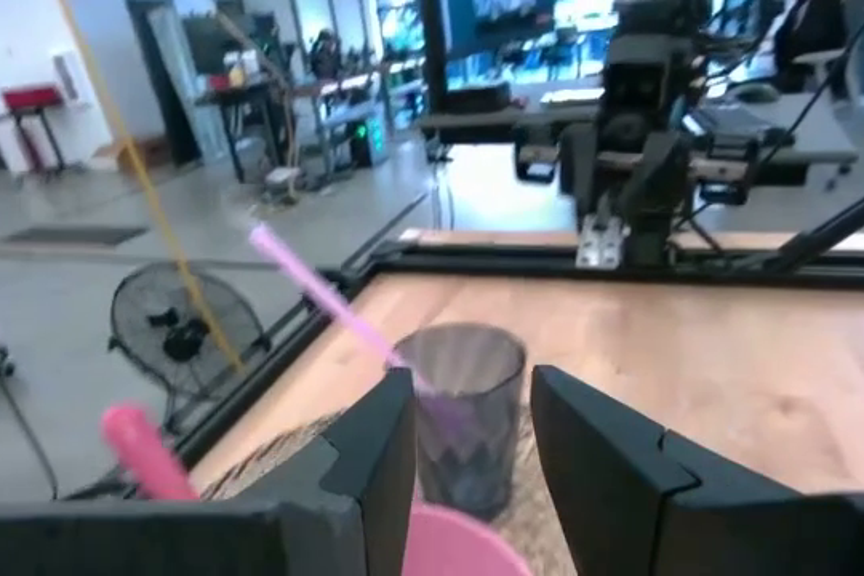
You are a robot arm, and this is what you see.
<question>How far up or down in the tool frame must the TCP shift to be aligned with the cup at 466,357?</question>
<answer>down by 4.3 inches</answer>
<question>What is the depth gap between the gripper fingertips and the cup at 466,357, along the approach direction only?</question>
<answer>about 9.0 inches</answer>
